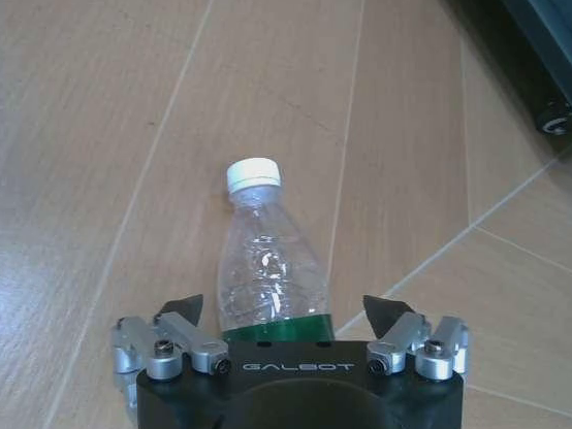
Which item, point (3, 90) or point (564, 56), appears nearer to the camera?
point (3, 90)

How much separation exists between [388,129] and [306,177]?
0.116 m

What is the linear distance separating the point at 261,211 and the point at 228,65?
14.2 cm

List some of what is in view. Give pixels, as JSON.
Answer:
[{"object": "clear bottle", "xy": [272, 262]}]

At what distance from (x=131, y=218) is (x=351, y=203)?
17.0 centimetres

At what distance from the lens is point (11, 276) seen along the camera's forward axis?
0.663 feet

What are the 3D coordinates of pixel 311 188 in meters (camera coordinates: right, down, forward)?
(0.019, -0.020, 0.315)

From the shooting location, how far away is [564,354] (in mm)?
383

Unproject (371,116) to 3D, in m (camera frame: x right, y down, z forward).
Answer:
(0.078, -0.091, 0.376)

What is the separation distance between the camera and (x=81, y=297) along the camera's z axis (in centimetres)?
21.4

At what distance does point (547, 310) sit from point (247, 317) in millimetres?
327

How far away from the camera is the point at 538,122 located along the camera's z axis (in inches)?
19.56

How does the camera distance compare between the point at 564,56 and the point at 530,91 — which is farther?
the point at 530,91

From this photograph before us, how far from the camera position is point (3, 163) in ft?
0.715

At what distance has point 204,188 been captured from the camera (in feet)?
0.890

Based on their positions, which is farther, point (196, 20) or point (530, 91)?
point (530, 91)

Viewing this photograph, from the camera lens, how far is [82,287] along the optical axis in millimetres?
216

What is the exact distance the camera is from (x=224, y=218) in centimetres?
27.0
